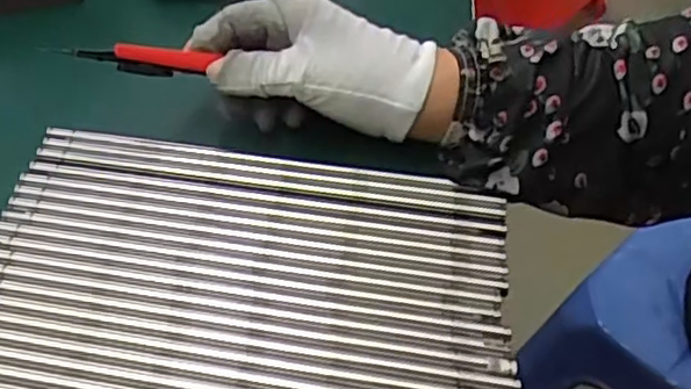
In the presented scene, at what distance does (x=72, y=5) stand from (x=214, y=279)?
23.7 centimetres

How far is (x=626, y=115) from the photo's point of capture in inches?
14.54

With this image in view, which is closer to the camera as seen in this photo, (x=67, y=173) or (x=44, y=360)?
(x=44, y=360)

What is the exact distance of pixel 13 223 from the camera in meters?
0.334

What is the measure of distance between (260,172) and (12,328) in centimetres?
14.4

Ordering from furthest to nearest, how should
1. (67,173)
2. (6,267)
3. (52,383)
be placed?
(67,173) → (6,267) → (52,383)

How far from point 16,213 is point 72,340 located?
80 millimetres

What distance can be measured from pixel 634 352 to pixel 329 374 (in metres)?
0.485

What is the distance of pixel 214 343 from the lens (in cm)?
30.8

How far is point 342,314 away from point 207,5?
0.242 m

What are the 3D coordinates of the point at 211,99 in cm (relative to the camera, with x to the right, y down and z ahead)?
(-7.2, -5.1, 37.5)

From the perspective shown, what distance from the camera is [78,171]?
359 millimetres

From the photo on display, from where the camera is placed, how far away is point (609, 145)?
38.2 cm

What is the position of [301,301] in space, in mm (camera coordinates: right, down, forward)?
(-21, 48, 326)

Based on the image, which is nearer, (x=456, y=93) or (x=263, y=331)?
(x=263, y=331)

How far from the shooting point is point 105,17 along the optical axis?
0.453 m

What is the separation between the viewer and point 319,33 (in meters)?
0.348

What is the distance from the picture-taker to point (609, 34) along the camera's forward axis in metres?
0.377

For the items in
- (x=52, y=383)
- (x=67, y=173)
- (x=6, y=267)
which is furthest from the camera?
(x=67, y=173)

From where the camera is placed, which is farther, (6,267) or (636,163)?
(636,163)

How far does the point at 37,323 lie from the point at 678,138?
1.043 ft

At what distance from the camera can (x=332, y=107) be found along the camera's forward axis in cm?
35.5

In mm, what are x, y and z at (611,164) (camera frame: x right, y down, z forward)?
(133, -16, 389)
